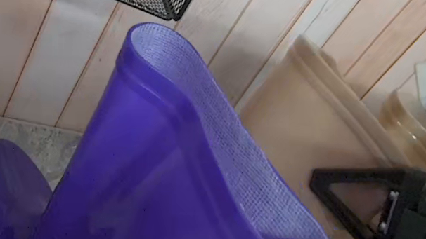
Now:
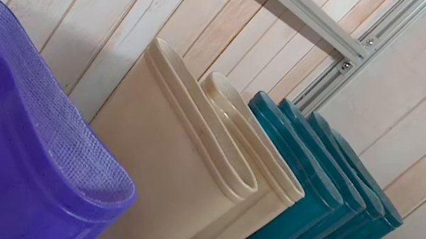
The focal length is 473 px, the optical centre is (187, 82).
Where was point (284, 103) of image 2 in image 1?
out of view
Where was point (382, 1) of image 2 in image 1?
out of view
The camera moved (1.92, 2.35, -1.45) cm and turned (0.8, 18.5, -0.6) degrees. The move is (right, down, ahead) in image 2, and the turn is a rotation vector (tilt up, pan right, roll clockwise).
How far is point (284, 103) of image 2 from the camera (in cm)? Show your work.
In image 1: out of view, so can't triangulate
Depth by eye ≈ 62.2 cm
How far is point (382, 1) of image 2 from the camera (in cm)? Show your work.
In image 1: out of view, so can't triangulate
Depth by eye ≈ 85.4 cm
